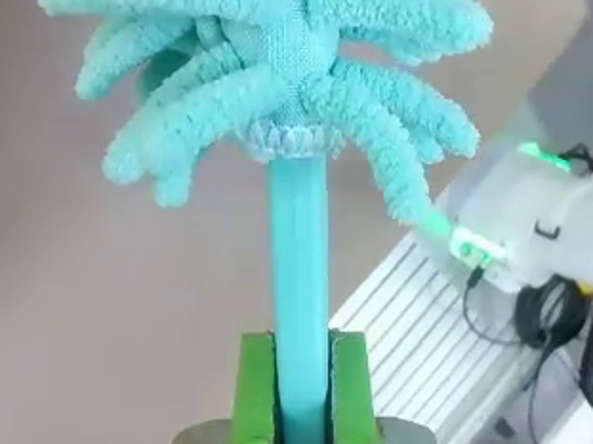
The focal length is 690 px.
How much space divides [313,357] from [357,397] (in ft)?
0.039

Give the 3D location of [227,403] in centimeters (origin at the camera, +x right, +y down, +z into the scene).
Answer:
(-6.3, 16.6, 61.8)

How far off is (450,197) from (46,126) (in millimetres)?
522

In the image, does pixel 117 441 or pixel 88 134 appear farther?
pixel 117 441

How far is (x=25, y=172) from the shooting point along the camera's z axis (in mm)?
479

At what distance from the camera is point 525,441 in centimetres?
97.4

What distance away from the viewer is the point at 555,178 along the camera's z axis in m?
0.753

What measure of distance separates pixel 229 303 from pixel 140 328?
8.1 centimetres

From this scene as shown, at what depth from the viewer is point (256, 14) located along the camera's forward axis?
3.61 inches

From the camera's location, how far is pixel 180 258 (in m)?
0.556

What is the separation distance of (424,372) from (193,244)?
1.596 ft

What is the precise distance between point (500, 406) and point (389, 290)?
335 mm

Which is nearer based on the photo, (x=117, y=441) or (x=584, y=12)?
(x=117, y=441)

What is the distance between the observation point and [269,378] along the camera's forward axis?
12.5cm

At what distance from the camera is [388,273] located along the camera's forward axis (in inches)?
33.17

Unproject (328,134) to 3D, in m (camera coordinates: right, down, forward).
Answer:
(0.005, -0.013, 0.104)

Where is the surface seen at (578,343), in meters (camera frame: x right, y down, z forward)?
(0.448, 0.196, 1.030)

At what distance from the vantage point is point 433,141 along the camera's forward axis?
11.3 cm

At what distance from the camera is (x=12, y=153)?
47.0 centimetres

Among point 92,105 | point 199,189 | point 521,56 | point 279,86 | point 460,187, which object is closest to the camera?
point 279,86

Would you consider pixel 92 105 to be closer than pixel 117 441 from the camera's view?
Yes

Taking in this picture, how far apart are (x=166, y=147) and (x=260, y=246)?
0.492 m

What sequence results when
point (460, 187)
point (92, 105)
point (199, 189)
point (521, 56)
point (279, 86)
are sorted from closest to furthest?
point (279, 86) → point (92, 105) → point (199, 189) → point (521, 56) → point (460, 187)
